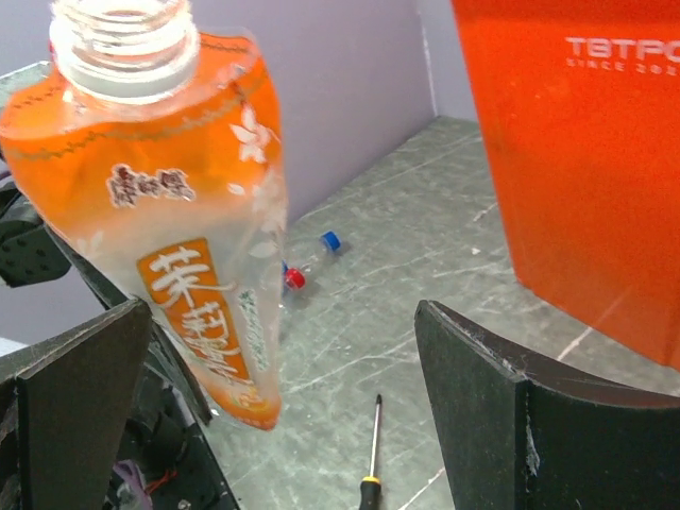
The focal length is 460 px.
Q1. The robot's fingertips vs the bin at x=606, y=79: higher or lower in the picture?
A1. The robot's fingertips are lower in the picture.

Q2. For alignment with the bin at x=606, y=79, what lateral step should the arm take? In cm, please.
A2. 20.7cm right.

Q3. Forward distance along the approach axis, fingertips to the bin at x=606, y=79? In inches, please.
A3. The bin at x=606, y=79 is 7.9in ahead.

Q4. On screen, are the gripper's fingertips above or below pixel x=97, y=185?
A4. The gripper's fingertips appear below pixel x=97, y=185 in the picture.

